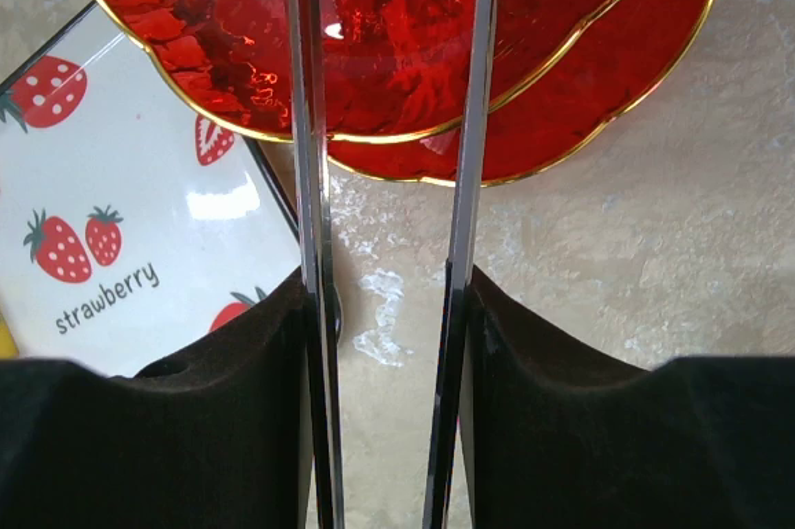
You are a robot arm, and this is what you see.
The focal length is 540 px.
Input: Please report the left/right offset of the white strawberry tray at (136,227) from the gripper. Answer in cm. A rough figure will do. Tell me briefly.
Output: For the white strawberry tray: 17 centimetres left.
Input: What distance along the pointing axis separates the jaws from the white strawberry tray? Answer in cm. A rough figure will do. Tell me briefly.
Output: Looks like 14 centimetres.
